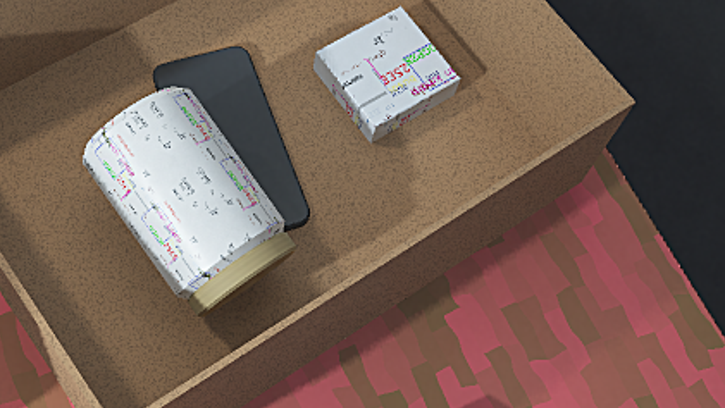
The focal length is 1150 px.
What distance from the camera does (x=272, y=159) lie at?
33.06 inches

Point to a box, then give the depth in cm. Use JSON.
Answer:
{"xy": [386, 74], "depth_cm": 86.3}

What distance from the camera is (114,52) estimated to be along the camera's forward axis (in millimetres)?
870

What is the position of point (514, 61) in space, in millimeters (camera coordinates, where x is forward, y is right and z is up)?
(861, 113, 106)

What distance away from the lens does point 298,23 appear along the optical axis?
0.903 metres

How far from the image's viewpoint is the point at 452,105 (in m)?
0.889

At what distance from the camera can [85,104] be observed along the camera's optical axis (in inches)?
33.40

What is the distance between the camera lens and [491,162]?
34.32 inches

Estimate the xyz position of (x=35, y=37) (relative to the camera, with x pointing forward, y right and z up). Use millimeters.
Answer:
(818, -232, 119)

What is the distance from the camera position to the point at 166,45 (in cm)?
87.9

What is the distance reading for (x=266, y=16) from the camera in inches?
35.51

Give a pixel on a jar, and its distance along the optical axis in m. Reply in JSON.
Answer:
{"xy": [188, 198], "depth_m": 0.722}

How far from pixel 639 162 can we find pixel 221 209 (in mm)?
687
